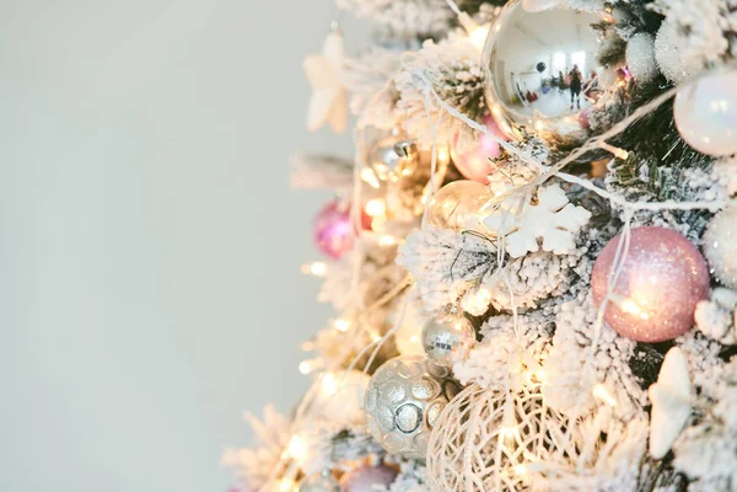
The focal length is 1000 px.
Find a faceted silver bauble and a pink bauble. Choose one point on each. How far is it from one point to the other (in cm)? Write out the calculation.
Faceted silver bauble: at (407, 404), depth: about 78.6 cm
Pink bauble: at (652, 284), depth: about 65.3 cm
Difference across the image: about 18.4 cm
Depth difference = 78.6 - 65.3 = 13.3 cm
Straight-line distance = sqrt(difference across the image^2 + depth difference^2) = sqrt(18.4^2 + 13.3^2) = 22.7 cm
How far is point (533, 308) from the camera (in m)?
0.744
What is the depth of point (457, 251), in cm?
73.2
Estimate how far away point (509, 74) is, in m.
0.704
